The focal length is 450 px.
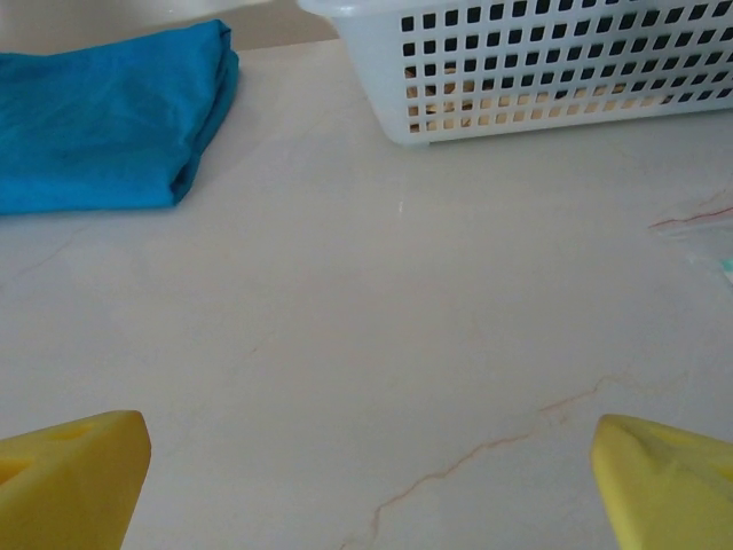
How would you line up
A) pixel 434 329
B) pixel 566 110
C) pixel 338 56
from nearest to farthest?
pixel 434 329
pixel 566 110
pixel 338 56

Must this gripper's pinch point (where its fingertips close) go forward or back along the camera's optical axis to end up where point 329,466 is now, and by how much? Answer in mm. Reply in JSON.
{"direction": "forward", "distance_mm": 77}

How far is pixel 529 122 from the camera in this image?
27.1 cm

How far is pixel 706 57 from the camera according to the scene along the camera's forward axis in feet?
0.757

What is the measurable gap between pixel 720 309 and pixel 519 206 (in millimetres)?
102

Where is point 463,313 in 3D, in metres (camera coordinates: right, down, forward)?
(0.046, 0.018, 0.207)

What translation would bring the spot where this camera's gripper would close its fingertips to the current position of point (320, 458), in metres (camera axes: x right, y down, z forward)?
(-0.018, 0.037, 0.079)

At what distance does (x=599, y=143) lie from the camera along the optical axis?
0.272 meters

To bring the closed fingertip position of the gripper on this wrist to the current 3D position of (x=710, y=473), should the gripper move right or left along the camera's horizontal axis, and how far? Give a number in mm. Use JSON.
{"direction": "right", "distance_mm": 52}

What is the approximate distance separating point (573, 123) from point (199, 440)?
26.8 cm

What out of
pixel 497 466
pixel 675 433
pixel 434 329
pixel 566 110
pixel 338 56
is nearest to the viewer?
pixel 675 433

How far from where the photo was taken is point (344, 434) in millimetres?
178

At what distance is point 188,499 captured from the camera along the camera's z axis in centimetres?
17.0

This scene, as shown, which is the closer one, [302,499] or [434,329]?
[302,499]

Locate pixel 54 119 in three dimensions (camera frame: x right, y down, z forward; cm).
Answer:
(-24.1, -12.1, 34.6)

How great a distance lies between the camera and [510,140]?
0.286m

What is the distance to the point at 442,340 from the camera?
0.199 meters

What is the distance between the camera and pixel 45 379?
0.710 ft

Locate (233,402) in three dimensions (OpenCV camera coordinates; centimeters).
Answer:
(-5.7, 5.5, 19.4)

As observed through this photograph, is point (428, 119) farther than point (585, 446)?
Yes

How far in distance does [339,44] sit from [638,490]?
1.432 feet

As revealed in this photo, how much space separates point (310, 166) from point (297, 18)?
24.1 centimetres

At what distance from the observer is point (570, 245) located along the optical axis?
0.224 metres

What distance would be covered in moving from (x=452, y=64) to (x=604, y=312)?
14.6 cm

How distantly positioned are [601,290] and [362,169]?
158 mm

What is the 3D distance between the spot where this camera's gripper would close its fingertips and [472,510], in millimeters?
84

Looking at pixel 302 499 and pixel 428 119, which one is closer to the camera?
pixel 302 499
